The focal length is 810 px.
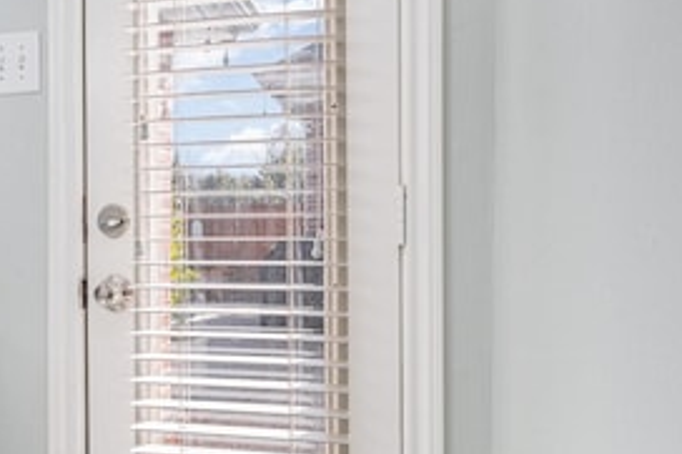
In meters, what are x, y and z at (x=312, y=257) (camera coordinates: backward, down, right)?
(-1.50, 0.06, -0.06)

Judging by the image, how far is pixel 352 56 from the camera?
1.50 metres

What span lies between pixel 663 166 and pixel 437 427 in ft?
1.90

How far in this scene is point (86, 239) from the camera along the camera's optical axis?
1.57 meters

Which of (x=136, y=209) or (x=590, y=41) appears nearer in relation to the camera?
(x=590, y=41)

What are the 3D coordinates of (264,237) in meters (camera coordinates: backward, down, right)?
(-1.51, 0.02, -0.15)

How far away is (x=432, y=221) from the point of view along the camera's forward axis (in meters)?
1.47

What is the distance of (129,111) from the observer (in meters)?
1.56

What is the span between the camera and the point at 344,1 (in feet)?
4.95

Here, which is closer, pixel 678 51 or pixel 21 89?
pixel 678 51

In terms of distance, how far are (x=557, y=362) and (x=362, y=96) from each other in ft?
1.85

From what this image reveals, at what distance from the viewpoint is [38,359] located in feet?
5.18

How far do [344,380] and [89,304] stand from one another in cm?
53

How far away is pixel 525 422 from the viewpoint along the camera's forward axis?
139 cm

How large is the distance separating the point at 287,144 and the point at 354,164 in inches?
5.1

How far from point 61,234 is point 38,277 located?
0.35 feet

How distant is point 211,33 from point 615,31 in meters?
0.69

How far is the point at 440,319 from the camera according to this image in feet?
4.82

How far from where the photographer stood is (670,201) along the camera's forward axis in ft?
3.81

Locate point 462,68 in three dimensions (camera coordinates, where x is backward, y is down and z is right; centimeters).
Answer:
(-148, -27, 20)

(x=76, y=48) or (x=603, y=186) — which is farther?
(x=76, y=48)
